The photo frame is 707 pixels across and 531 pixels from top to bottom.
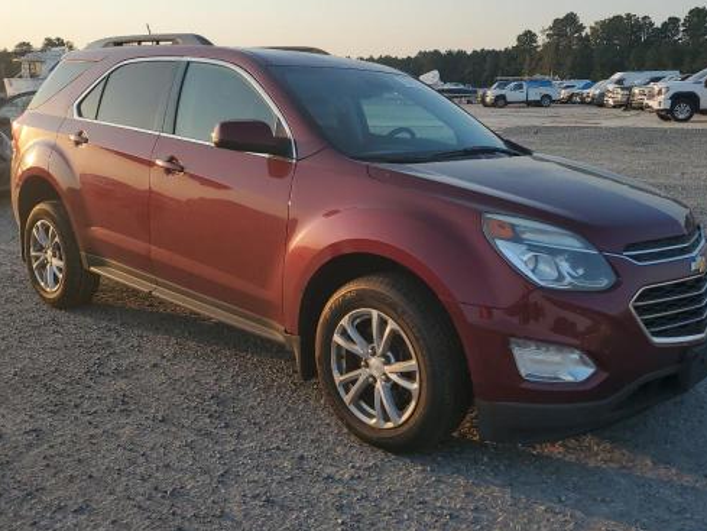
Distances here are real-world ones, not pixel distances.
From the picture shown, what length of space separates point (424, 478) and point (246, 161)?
1.73 m

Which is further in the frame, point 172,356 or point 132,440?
point 172,356

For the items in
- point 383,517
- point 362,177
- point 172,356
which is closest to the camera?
point 383,517

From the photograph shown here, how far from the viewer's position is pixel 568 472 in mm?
3245

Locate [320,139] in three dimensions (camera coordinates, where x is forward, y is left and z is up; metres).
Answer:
(3.66, 0.16, 0.60)

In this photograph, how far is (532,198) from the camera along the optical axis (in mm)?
3216

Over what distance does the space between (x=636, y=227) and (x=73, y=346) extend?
3.32m

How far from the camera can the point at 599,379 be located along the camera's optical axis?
297cm

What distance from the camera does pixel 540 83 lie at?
46302 mm

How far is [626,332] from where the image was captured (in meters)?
2.97

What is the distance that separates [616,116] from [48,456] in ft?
106

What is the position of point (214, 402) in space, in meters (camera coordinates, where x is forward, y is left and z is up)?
(3.92, 0.70, -0.69)

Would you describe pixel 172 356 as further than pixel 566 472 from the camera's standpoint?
Yes

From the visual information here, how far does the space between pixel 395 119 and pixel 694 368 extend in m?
2.05

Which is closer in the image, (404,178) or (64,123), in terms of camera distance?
(404,178)

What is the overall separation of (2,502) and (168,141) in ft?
6.89

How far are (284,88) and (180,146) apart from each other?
2.36 feet

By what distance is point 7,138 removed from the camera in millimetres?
10585

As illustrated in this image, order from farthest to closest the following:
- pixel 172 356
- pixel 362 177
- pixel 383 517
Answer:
pixel 172 356
pixel 362 177
pixel 383 517

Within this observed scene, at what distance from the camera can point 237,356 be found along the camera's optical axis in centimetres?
454

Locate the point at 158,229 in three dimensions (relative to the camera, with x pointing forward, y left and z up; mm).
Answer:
(4329, 1094, 203)

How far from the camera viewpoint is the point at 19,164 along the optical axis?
18.2ft

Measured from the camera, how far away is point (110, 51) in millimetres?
5124
